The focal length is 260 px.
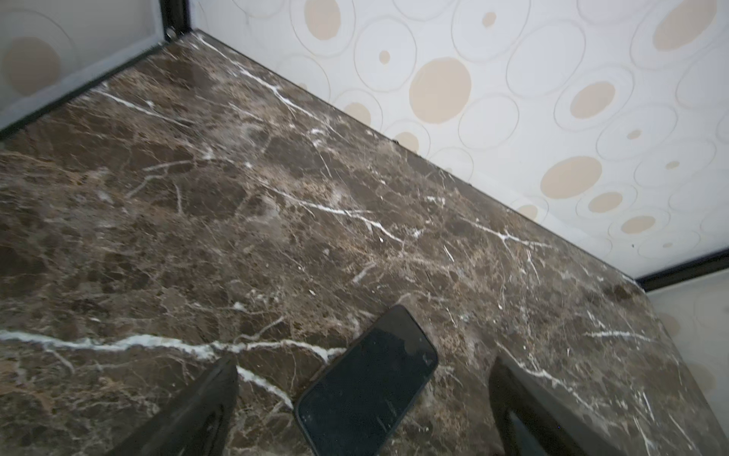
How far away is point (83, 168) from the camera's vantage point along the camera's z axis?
0.231m

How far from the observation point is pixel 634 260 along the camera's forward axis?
660 millimetres

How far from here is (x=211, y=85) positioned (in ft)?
1.158

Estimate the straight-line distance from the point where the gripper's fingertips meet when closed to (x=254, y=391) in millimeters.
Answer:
155

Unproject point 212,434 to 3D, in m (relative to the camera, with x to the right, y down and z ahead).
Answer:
(-0.048, 0.062, 0.081)

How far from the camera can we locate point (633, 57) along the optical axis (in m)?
0.378

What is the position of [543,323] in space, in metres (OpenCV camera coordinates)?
(0.290, 0.142, 0.405)

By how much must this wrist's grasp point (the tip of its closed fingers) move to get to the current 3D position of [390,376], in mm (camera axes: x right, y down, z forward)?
(29, 83, 151)

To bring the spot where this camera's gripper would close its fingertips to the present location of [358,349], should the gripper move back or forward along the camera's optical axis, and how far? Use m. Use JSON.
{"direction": "forward", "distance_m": 0.153}

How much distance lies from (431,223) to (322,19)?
34.7 centimetres

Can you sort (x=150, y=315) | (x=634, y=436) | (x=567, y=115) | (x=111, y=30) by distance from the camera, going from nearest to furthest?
(x=150, y=315), (x=111, y=30), (x=634, y=436), (x=567, y=115)

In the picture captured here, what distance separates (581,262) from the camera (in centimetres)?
57.3

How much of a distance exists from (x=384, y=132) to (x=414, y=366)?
0.406 m

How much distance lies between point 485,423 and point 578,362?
0.770 feet

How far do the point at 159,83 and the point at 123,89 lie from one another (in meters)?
0.039

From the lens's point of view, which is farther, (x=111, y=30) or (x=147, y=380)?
(x=111, y=30)

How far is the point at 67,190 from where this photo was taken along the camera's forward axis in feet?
0.712

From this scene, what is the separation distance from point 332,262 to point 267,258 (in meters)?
0.071

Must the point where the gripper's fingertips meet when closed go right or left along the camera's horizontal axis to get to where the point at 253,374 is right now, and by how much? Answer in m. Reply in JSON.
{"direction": "left", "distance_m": 0.088}

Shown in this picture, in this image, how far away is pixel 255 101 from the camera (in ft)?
1.232

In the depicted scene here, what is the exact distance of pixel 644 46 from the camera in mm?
367

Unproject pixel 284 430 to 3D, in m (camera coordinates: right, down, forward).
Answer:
(-0.060, 0.148, 0.199)

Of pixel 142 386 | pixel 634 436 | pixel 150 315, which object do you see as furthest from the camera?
pixel 634 436

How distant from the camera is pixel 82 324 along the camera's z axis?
18.0 centimetres

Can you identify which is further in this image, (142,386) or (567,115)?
(567,115)

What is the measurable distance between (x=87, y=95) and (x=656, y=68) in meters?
0.745

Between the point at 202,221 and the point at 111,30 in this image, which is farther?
the point at 111,30
